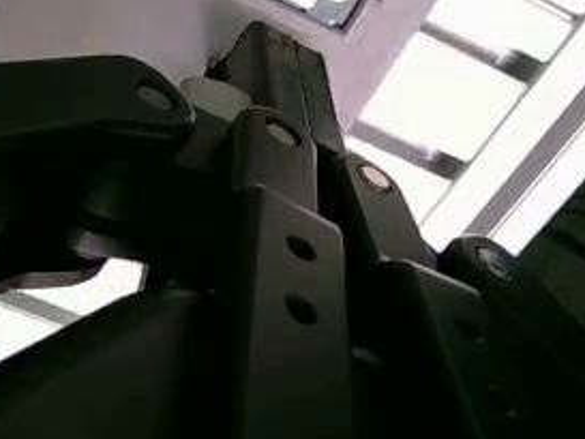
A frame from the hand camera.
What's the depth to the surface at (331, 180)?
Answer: 13.1 cm
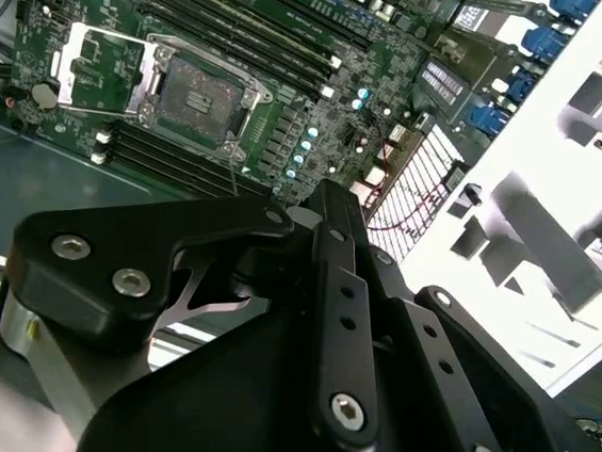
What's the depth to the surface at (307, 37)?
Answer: 31.1 cm
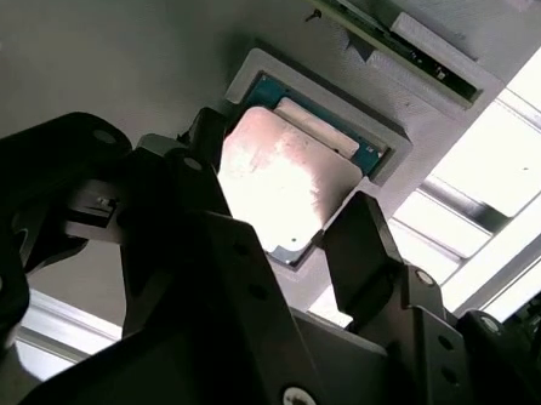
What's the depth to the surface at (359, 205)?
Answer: 15.3 cm
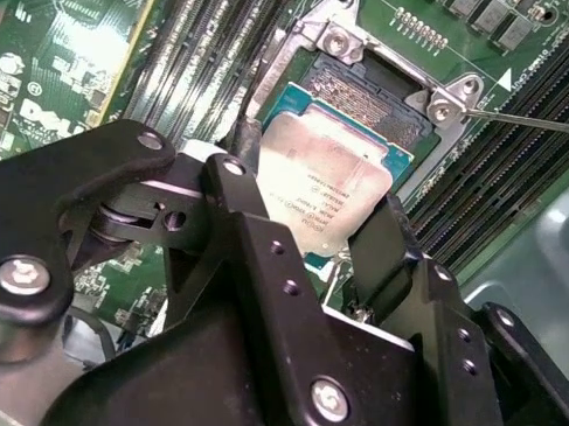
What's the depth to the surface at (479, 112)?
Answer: 16.5 cm
